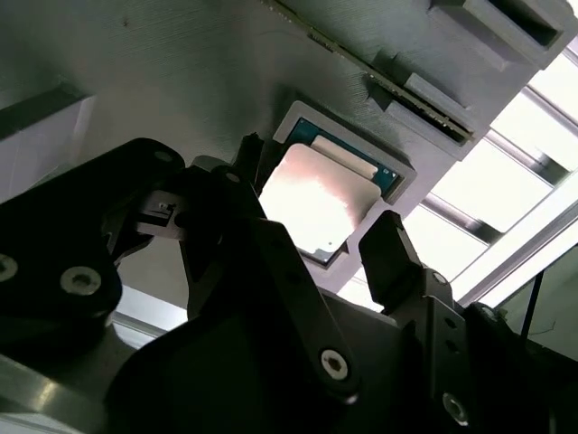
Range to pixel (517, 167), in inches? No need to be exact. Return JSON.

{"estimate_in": 6}

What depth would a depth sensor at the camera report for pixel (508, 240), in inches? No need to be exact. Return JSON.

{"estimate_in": 7}

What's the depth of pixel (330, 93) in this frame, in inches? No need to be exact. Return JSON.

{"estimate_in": 5}

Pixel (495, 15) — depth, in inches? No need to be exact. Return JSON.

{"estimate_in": 4}

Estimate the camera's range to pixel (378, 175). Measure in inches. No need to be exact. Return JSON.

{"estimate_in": 6}

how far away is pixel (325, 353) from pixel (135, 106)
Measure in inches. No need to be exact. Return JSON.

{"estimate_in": 5}

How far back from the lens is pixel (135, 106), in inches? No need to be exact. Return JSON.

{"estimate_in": 6}

